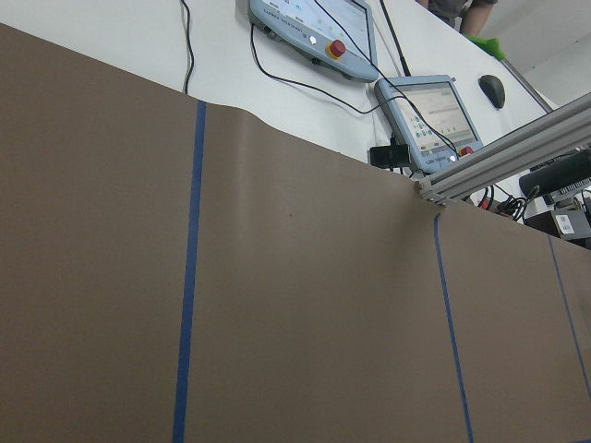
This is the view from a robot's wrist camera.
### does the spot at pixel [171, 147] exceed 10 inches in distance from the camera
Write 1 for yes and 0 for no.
1

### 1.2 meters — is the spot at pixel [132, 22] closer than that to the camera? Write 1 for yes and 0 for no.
1

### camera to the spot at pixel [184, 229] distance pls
I'd say 421 millimeters.

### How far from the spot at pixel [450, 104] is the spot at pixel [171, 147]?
Looks like 785 millimeters.

